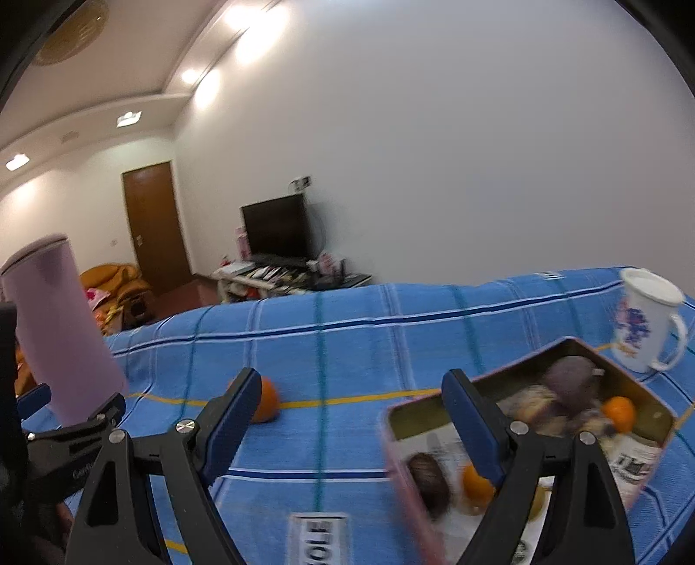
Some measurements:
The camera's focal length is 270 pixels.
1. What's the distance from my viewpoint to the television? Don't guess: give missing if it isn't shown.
Maybe 1825 millimetres.
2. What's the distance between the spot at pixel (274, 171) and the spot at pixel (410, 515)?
It's about 2150 millimetres.
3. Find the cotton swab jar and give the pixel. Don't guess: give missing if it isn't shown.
missing
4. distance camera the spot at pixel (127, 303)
The camera is 2269 millimetres from the spot at pixel (127, 303).
